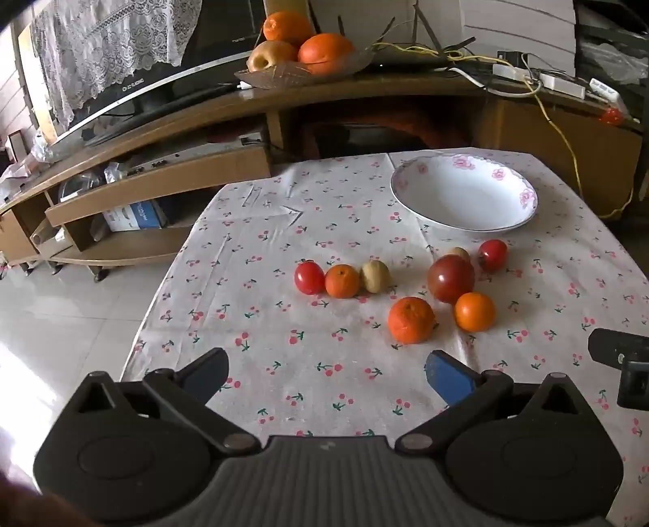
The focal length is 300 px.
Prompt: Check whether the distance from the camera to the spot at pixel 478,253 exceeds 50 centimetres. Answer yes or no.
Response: no

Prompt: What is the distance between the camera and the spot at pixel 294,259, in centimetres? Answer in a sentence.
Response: The camera is separated from the spot at pixel 294,259 by 32.2 centimetres.

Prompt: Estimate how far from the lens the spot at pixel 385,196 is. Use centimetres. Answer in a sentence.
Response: In this image, the depth of the spot at pixel 385,196 is roughly 38.7 centimetres.

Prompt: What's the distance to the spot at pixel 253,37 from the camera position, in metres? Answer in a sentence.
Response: The spot at pixel 253,37 lies at roughly 0.488 metres from the camera.

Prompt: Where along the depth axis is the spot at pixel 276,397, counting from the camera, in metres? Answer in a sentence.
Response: The spot at pixel 276,397 has a depth from the camera of 0.210 metres.

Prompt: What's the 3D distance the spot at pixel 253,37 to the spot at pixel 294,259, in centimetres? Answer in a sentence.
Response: The estimated distance from the spot at pixel 294,259 to the spot at pixel 253,37 is 54.8 centimetres.

